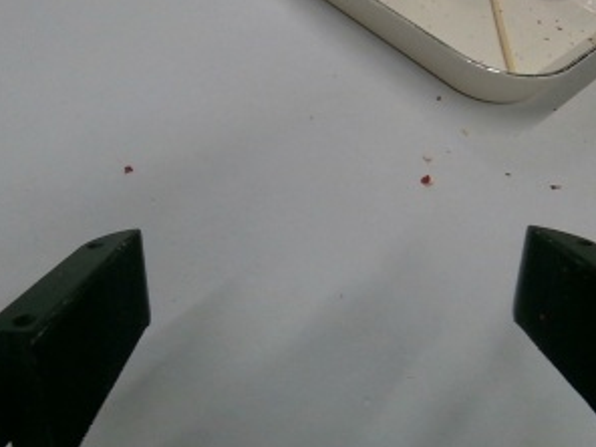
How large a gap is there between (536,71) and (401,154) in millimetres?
82

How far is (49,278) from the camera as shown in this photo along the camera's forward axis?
0.228 feet

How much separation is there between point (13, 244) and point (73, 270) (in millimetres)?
71

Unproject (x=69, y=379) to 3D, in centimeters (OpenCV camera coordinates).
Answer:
(-3.5, 2.4, 6.5)

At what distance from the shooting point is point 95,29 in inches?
7.23

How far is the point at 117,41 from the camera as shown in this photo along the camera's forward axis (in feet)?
0.593

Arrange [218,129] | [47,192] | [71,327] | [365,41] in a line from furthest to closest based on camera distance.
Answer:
[365,41] → [218,129] → [47,192] → [71,327]

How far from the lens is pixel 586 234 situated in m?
0.147

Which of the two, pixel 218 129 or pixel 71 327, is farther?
pixel 218 129

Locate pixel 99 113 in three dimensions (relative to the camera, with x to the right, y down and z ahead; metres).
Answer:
(-0.073, -0.040, 0.158)

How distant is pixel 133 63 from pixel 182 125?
4.1 cm

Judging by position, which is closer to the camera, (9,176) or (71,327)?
(71,327)

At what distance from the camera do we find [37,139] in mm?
148

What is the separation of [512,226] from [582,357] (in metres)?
0.075

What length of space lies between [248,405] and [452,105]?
13.7 centimetres

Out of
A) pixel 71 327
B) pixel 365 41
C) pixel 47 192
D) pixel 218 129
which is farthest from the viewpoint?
pixel 365 41

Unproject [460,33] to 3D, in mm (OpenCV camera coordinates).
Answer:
(73, -86, 199)

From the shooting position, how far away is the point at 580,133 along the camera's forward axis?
17.4 centimetres

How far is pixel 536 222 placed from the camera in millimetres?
147

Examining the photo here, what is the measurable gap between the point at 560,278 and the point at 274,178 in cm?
9.1

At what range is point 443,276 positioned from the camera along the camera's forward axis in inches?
5.24

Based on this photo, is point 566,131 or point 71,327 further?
point 566,131

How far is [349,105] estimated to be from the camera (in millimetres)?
171
